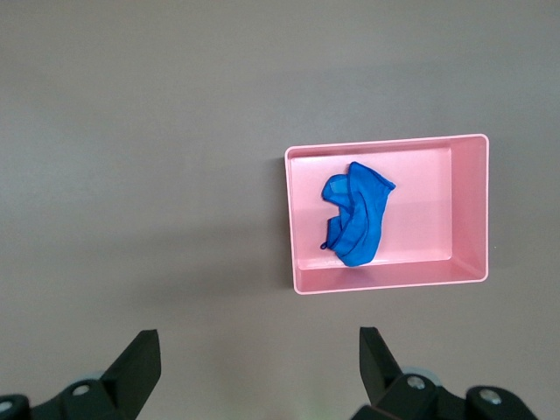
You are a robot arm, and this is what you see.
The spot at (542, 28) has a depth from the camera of 59.3 centimetres.
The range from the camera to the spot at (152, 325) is 67.4 centimetres.
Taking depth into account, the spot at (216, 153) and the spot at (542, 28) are 62.1 centimetres apart.
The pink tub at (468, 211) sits 58.8 centimetres from the camera.
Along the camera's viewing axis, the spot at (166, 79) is 61.0 centimetres out.
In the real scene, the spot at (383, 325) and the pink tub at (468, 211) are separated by 27.2 centimetres, point to point.
